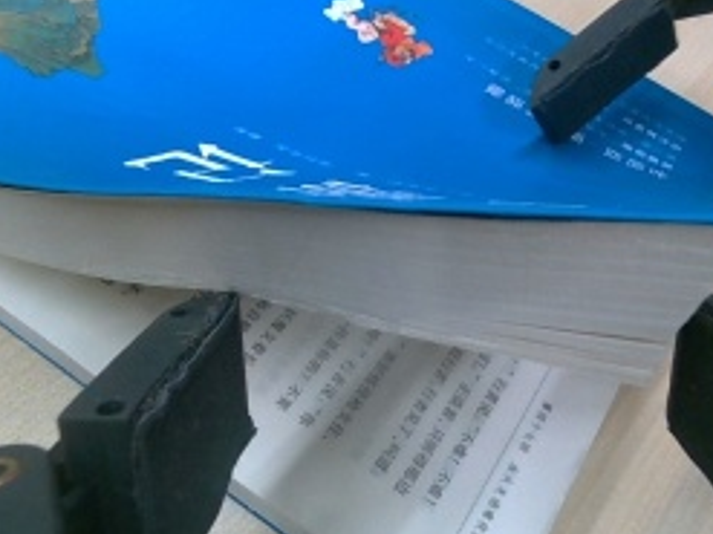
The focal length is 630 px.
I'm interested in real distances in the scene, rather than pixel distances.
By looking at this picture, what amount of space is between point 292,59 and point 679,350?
5.39 inches

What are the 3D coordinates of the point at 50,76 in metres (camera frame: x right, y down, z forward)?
(-0.085, -0.053, 0.182)

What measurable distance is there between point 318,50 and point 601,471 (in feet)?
0.468

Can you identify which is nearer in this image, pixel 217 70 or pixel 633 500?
pixel 633 500

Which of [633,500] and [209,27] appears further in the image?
[209,27]

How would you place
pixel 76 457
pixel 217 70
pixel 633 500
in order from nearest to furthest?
pixel 76 457 < pixel 633 500 < pixel 217 70

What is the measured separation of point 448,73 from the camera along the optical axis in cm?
18.4

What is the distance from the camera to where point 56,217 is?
150 mm

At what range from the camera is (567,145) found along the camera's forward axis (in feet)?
0.565

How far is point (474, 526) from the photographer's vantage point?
15.2 centimetres

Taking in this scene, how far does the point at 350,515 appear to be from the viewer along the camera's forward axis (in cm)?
15.0

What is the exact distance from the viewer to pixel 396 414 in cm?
16.4

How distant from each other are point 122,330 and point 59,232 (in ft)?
0.099

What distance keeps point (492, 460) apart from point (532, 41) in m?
0.130

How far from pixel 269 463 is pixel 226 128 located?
86mm

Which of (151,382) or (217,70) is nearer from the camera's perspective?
(151,382)

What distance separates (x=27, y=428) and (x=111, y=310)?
34 mm

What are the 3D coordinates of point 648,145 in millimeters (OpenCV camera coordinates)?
(85, -35, 179)

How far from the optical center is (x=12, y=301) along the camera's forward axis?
0.553 feet

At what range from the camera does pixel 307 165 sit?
158 millimetres

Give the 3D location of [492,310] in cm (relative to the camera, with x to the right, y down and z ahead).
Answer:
(2.1, 0.7, 9.4)

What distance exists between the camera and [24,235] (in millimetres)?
159

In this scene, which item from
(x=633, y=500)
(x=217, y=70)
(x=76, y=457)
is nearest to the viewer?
(x=76, y=457)
